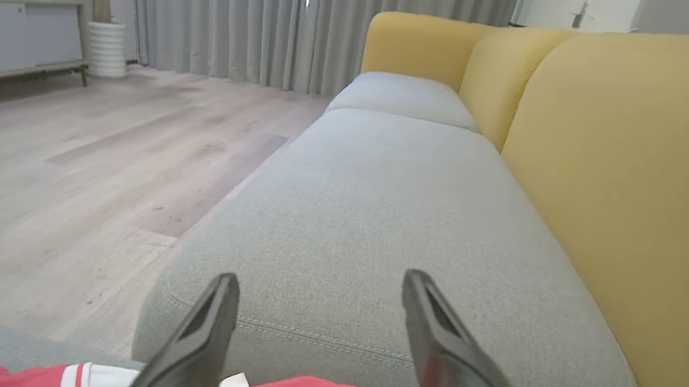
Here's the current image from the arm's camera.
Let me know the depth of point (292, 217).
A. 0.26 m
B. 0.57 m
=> B
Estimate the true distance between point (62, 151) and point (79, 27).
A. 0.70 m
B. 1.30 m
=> B
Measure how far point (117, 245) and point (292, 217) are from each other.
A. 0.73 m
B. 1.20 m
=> A
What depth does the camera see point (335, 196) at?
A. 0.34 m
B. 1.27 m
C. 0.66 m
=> C
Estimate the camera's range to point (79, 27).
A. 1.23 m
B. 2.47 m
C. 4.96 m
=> B
